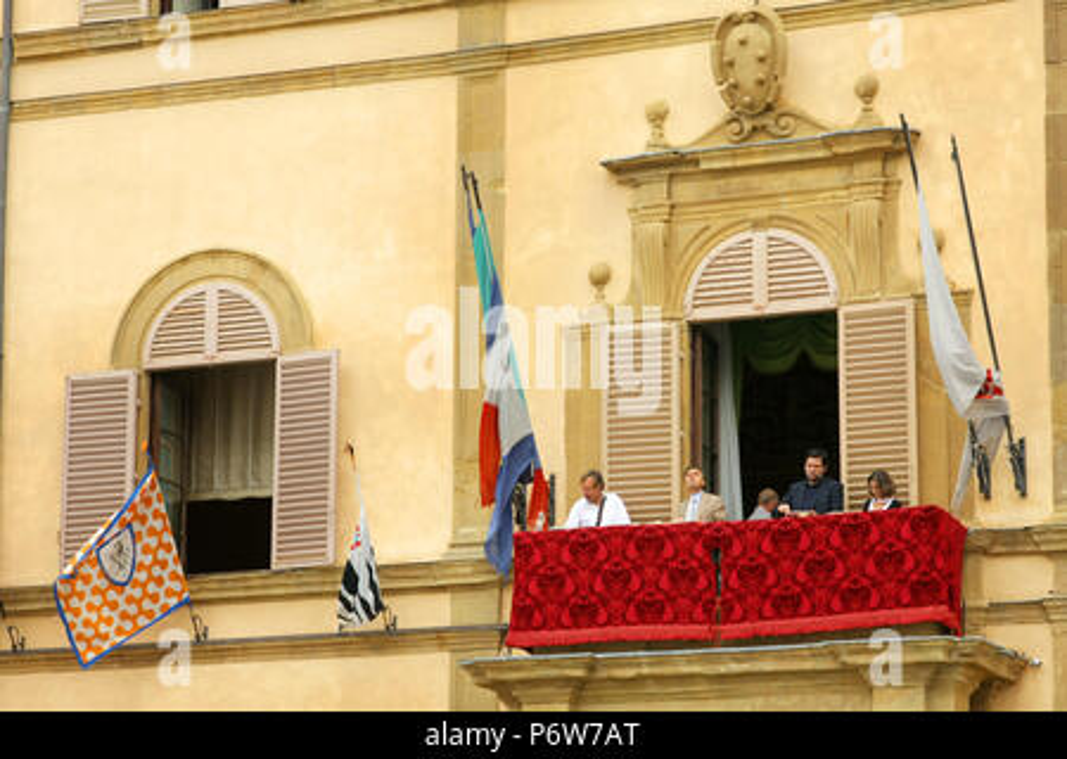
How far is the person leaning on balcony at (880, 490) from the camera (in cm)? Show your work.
Edges: (881, 469), (881, 510)
True size ≈ 28.2 cm
Apparent size = 510 - 469 = 41 px
Focal length ≈ 3130 px
Distance from the camera = focal length * true size / apparent size = 3130 * 28.2 / 41 = 2152.8 cm
